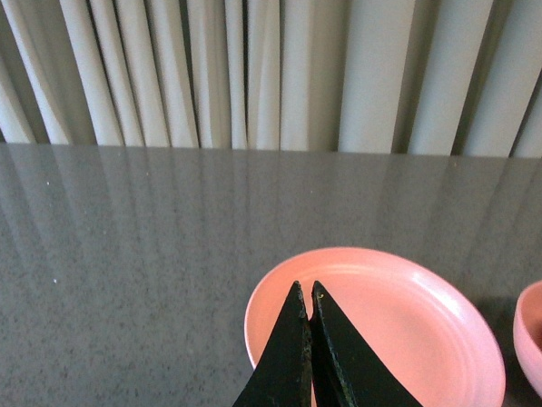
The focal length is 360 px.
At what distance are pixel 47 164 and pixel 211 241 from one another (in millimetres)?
374

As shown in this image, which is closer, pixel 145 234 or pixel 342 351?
pixel 342 351

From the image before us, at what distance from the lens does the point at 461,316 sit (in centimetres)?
30.6

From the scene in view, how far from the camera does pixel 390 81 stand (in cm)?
59.4

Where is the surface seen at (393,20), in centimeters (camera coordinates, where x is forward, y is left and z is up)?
(54.3, -18.3, 27.3)

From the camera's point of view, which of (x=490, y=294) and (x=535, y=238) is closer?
(x=490, y=294)

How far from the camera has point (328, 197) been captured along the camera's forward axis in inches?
20.87

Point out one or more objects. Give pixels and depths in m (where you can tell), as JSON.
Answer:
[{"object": "bowl", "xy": [539, 342]}, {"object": "plate", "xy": [413, 332], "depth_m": 0.308}]

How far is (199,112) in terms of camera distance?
0.640 metres

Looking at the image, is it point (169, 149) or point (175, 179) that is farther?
point (169, 149)

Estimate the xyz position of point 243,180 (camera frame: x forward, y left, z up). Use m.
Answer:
(0.571, 0.043, 0.036)

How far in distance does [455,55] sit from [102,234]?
22.70 inches

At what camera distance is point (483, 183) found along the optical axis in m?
0.578

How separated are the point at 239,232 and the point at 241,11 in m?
0.343

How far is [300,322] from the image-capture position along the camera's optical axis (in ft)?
0.262

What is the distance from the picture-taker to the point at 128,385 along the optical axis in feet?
0.868

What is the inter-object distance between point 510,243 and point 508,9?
0.368 metres

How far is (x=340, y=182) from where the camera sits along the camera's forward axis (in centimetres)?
57.6
